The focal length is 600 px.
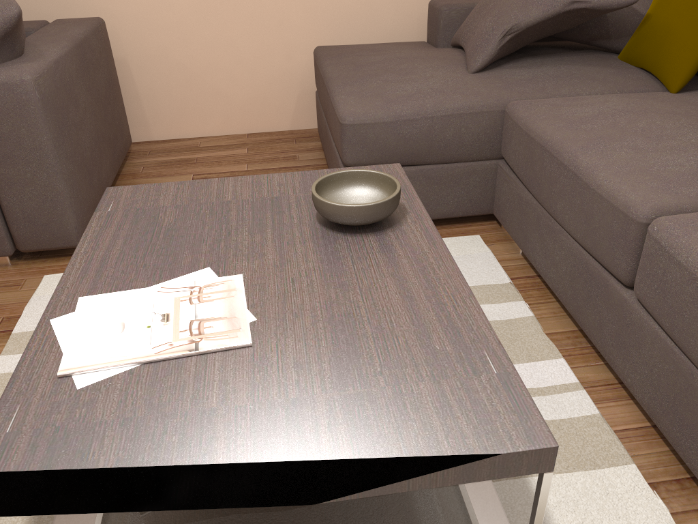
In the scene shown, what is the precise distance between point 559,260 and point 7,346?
186cm

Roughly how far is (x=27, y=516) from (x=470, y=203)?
1.92 metres

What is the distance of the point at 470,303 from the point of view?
1186mm

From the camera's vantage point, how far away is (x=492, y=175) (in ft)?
8.28

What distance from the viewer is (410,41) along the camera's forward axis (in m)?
3.64

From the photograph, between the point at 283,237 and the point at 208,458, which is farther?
the point at 283,237

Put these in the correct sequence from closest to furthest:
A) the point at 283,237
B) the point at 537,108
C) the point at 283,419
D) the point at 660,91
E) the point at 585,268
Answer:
1. the point at 283,419
2. the point at 283,237
3. the point at 585,268
4. the point at 537,108
5. the point at 660,91

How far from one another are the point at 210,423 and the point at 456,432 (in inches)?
14.8

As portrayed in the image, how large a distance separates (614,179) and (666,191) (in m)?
0.14

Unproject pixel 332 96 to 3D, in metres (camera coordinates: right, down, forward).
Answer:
(-0.07, -0.71, 2.58)

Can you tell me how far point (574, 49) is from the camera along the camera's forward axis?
9.63ft

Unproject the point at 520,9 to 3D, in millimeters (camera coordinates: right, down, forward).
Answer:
(707, -1042, 2493)

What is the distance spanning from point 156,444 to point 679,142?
1.72 m

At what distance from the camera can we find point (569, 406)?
1.70m

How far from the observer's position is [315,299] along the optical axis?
121cm

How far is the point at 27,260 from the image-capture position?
8.23 ft

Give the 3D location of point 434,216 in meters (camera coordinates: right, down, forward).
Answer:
(0.37, -0.19, 2.59)

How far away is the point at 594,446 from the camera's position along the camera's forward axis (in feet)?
5.17

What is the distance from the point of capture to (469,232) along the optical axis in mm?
2597

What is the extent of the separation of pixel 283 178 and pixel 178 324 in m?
0.71

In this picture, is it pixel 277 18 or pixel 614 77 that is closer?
pixel 614 77

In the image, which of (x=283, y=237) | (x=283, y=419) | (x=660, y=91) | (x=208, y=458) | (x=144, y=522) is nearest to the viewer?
(x=208, y=458)

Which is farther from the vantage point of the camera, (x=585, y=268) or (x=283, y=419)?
(x=585, y=268)
